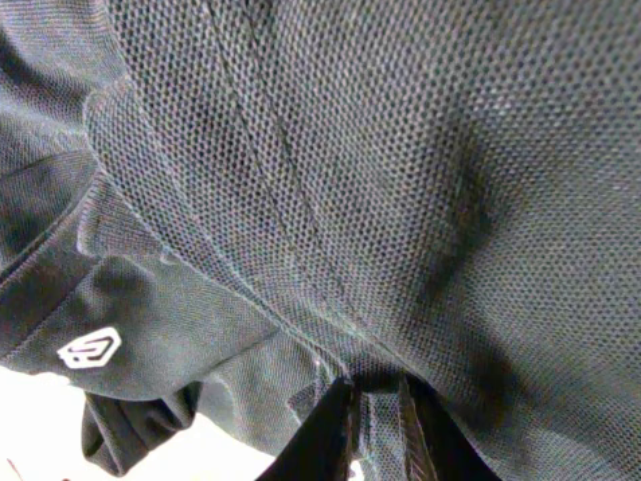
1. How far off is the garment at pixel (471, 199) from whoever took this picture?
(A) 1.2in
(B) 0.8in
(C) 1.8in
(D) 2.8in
D
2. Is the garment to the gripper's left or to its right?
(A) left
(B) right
B
